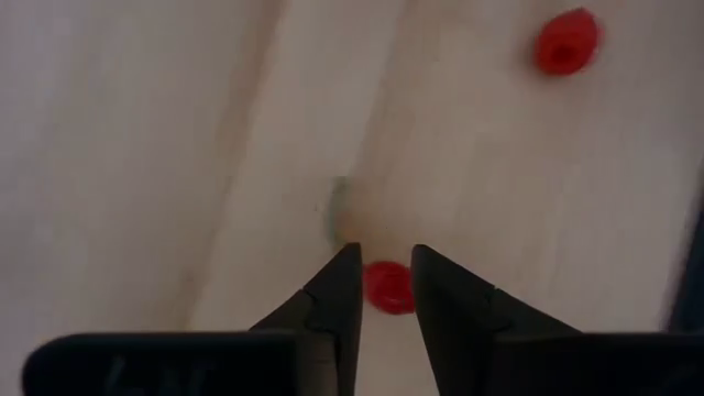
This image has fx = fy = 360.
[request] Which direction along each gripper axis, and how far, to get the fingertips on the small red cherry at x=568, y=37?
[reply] Right 0.074 m / up 0.069 m / forward 0.057 m
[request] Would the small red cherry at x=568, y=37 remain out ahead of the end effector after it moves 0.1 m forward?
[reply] No
